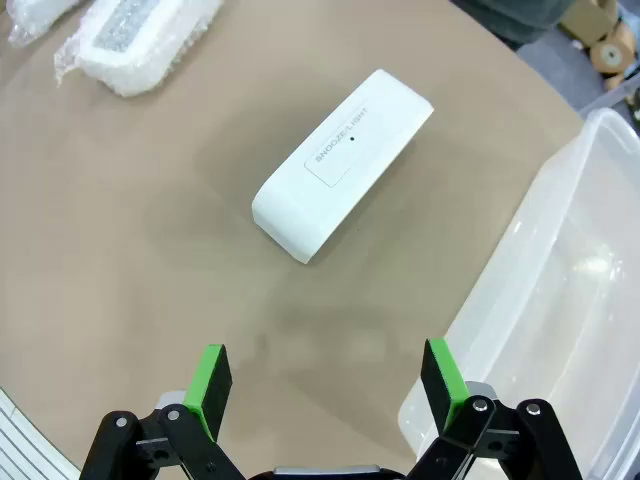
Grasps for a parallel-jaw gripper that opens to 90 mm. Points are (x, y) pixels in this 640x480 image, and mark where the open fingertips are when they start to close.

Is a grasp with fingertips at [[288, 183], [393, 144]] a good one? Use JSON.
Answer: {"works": false, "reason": "too_narrow"}

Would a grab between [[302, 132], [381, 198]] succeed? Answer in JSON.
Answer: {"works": true}

